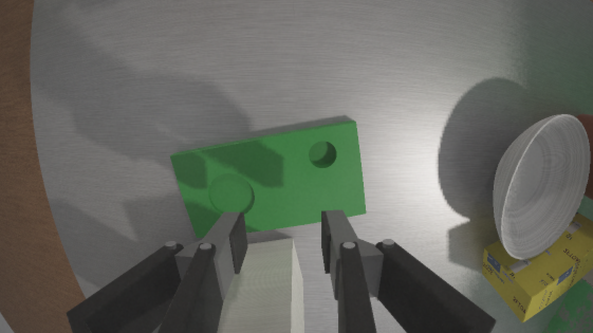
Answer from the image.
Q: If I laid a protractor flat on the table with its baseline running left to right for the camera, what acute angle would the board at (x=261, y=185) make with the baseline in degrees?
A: 10°
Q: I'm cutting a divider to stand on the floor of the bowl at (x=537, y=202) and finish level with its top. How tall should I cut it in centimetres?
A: 4.2 cm
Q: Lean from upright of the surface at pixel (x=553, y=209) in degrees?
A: 32°
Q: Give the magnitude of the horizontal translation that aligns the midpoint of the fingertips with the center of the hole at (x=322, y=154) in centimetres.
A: 3.7 cm
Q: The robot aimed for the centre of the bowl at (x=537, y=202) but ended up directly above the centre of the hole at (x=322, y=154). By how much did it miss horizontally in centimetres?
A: 17.8 cm
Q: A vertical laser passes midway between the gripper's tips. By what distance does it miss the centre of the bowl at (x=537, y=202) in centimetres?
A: 20.0 cm
